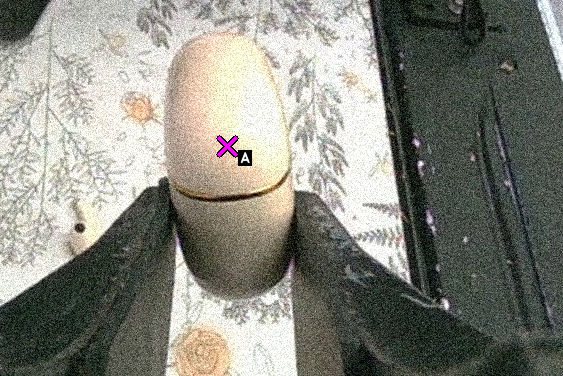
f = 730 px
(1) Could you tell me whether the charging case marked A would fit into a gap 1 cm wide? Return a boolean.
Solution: false
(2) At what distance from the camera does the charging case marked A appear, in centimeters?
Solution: 12.4 cm
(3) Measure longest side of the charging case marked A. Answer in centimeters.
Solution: 4.9 cm
